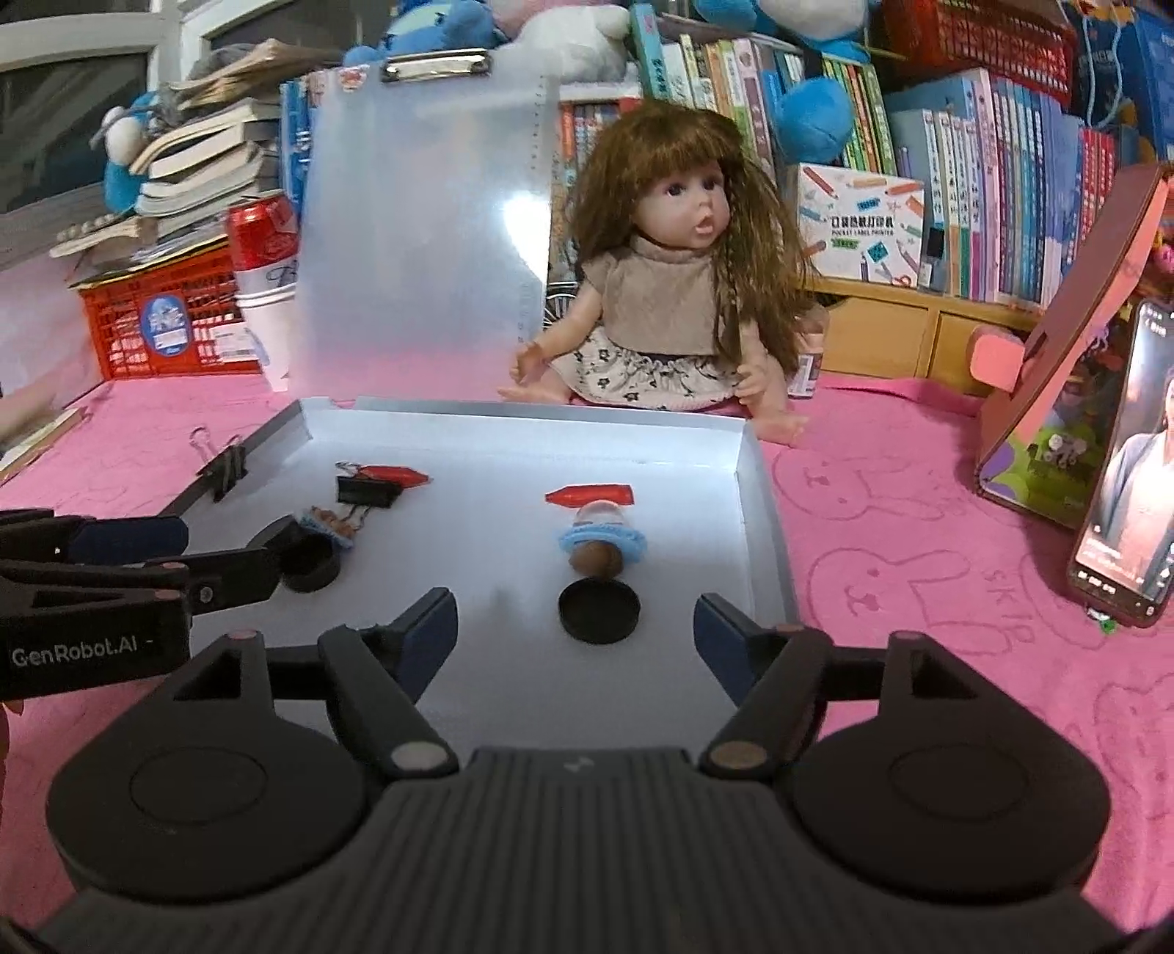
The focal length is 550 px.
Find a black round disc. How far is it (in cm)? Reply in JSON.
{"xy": [596, 610], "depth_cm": 21.9}
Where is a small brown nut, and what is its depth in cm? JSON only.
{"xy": [596, 558], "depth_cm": 23.8}
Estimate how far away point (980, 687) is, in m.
0.06
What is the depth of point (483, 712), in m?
0.18
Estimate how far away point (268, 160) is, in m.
0.40
